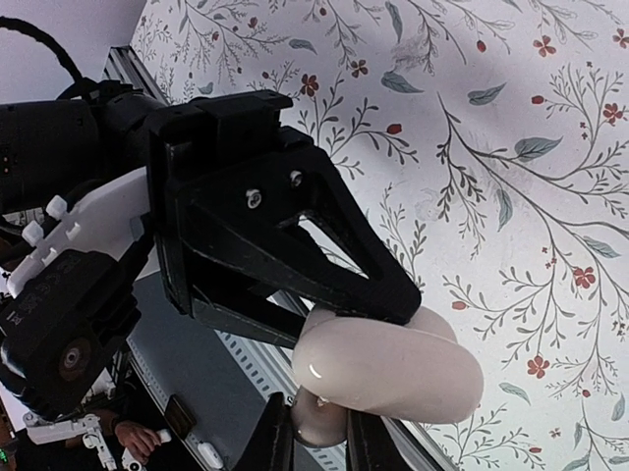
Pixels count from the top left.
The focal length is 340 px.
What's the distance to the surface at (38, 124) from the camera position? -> 11.1 centimetres
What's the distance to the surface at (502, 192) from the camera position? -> 18.9 centimetres
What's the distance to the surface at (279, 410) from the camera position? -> 7.8 centimetres
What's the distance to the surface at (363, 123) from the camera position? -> 23.5 centimetres
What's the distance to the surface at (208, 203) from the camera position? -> 9.9 centimetres
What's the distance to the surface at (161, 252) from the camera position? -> 13.2 centimetres
